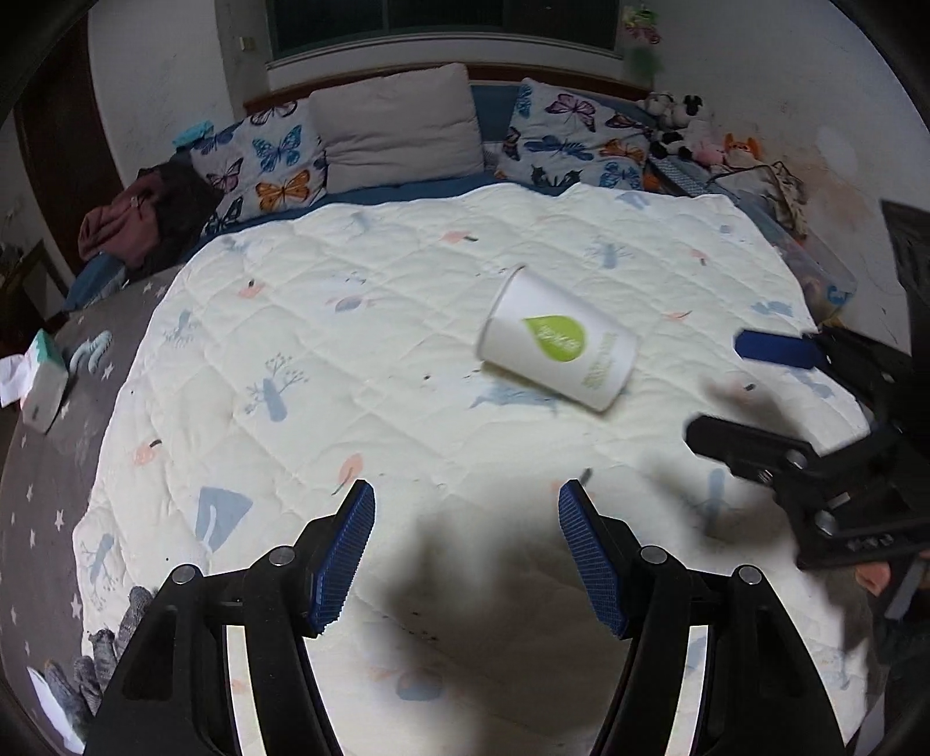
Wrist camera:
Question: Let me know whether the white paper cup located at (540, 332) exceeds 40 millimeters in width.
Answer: yep

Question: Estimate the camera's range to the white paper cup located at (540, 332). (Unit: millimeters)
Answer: 182 millimeters

